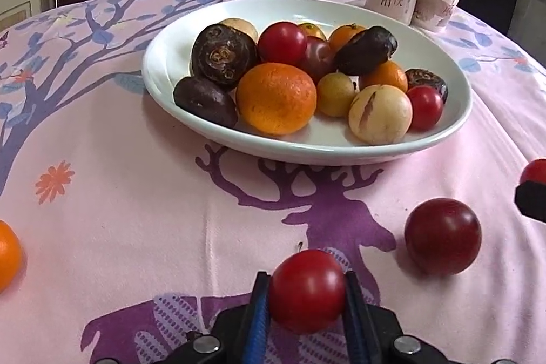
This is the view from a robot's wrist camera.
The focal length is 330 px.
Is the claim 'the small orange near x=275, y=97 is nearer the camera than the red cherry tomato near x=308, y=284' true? no
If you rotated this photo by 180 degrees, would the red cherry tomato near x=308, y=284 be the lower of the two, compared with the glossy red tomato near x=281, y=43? no
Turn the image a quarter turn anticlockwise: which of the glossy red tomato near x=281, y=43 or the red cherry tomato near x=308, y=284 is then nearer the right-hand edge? the red cherry tomato
